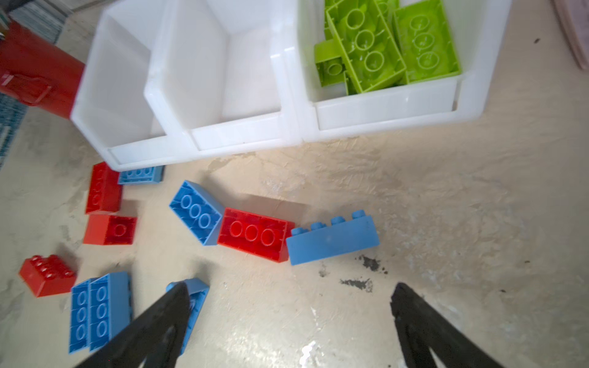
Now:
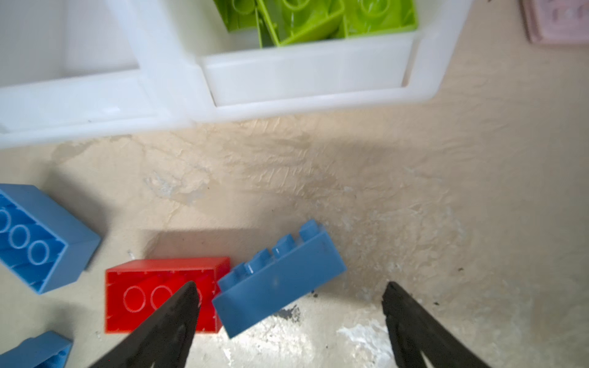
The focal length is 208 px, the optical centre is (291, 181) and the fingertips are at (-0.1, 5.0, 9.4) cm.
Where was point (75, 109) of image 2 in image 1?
[239, 136]
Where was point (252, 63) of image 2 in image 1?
[345, 103]
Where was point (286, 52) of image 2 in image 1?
[367, 96]
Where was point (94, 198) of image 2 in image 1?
[230, 194]
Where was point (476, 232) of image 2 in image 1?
[540, 229]
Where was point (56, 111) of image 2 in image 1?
[228, 137]
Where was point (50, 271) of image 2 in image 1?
[208, 233]
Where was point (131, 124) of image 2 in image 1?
[265, 144]
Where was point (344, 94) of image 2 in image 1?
[406, 118]
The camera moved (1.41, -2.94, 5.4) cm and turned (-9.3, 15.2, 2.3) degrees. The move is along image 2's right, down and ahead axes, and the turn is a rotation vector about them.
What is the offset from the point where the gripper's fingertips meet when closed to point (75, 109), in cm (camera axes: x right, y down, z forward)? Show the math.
Same point in image 1: (239, 136)
Lens distortion: small
With the camera's turn undone = (239, 136) rotated by (9.3, -15.2, -2.3) degrees = (167, 95)
Disparity in x = 167 - 75 = 92 px
Pixels from centre = 167 - 291 = -124 px
Depth = (focal length * move right - pixels from centre * move ahead) / disparity = (208 * 1.41 - (-124) * 5.4) / 92 = (293.28 - (-669.6)) / 92 = 962.88 / 92 = 10.5 cm
Right of the camera ≈ -11.0 cm
Down from the camera ≈ -3.5 cm
From the fingertips = (right, down, depth) - fingertips = (-11.0, -3.5, 10.5) - (-0.1, 5.0, 9.4) = (-10.9, -8.5, 1.1) cm
Would the fingertips close on that exact spot? no
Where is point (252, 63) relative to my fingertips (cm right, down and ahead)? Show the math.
Same point in image 1: (345, 103)
Lens distortion: small
With the camera's turn undone = (345, 103) rotated by (9.3, -15.2, -2.3) degrees = (287, 64)
Disparity in x = 287 - 252 = 35 px
Pixels from centre = 287 - 291 = -4 px
Depth = (focal length * move right - pixels from centre * move ahead) / disparity = (208 * 1.41 - (-4) * 5.4) / 35 = (293.28 - (-21.6)) / 35 = 314.88 / 35 = 9.0 cm
Right of the camera ≈ -1.7 cm
Down from the camera ≈ -4.8 cm
From the fingertips = (right, down, depth) - fingertips = (-1.7, -4.8, 9.0) - (-0.1, 5.0, 9.4) = (-1.6, -9.8, -0.4) cm
Would the fingertips close on that exact spot? no
